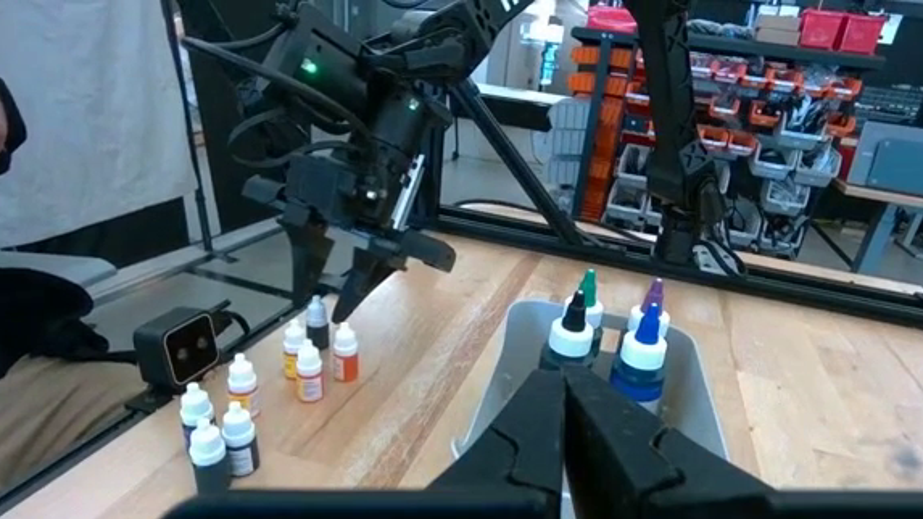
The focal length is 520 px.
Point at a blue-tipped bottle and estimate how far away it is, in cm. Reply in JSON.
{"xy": [638, 369], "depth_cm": 32.9}
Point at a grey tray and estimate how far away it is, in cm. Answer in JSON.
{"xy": [688, 416], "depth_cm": 34.1}
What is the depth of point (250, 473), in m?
0.32
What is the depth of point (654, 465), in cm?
6.4
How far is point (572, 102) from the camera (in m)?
2.61
